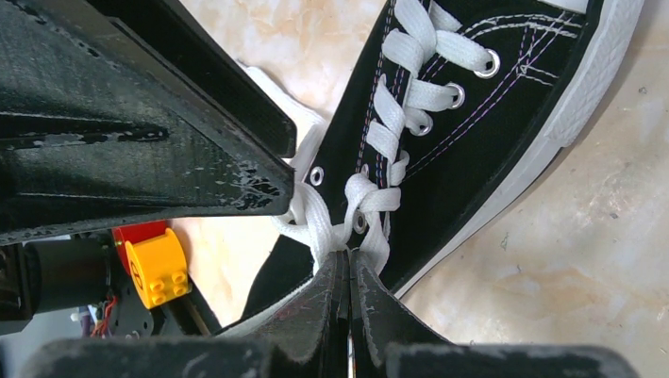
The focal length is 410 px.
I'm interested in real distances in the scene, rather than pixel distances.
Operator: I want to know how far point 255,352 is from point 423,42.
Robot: approximately 129 mm
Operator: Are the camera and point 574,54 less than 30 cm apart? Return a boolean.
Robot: true
